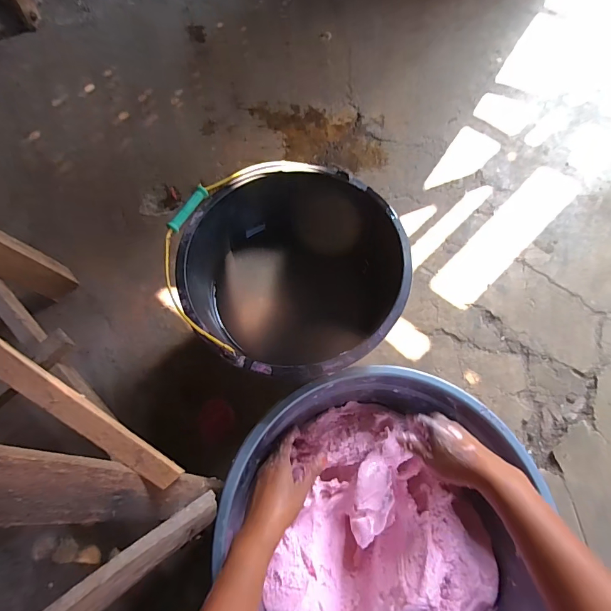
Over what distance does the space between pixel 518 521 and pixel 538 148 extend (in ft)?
2.847

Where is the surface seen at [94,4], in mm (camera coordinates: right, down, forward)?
(-648, -923, 1163)

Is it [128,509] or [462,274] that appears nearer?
[128,509]

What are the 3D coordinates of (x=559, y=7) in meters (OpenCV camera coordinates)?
(0.736, -0.863, 1.099)

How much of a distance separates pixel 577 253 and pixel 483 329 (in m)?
0.275

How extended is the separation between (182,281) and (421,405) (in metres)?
0.392

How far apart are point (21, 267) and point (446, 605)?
0.808m

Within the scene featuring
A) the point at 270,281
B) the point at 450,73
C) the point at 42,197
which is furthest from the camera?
the point at 450,73

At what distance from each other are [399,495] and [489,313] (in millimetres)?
399

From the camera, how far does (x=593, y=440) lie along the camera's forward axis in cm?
66.1

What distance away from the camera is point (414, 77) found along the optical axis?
3.305ft

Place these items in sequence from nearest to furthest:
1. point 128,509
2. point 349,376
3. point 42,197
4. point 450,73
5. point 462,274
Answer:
point 128,509 < point 349,376 < point 462,274 < point 42,197 < point 450,73

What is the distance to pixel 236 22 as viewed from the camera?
110.9cm

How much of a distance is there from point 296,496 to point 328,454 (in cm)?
10.6

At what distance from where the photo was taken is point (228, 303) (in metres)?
0.669

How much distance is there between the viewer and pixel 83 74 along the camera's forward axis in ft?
3.419

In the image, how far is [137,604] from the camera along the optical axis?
0.586 metres

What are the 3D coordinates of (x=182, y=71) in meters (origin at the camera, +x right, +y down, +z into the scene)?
(-0.332, -0.635, 1.027)

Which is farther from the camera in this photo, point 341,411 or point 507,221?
point 507,221

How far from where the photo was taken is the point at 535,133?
93.0 cm

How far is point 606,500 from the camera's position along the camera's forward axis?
0.622 m

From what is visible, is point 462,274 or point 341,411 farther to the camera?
point 462,274

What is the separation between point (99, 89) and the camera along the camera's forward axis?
1012 millimetres
